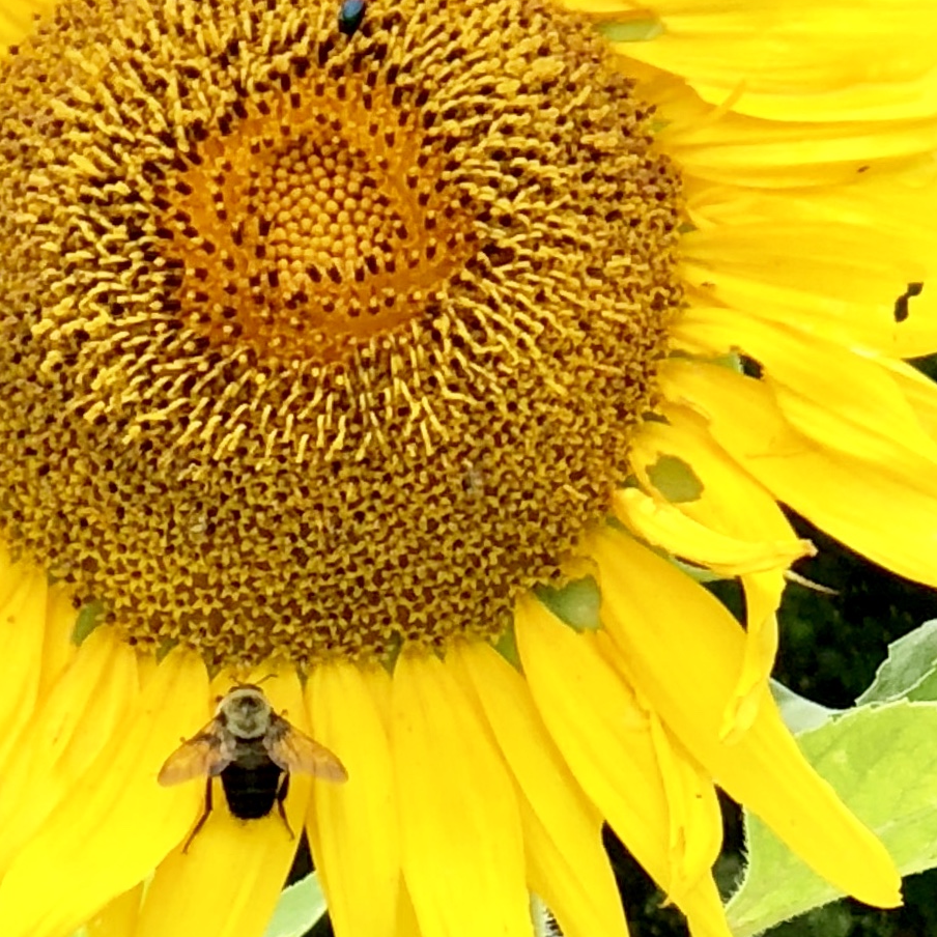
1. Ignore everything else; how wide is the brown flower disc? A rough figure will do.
Approximately 100 millimetres
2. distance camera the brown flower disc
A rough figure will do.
Approximately 444 millimetres
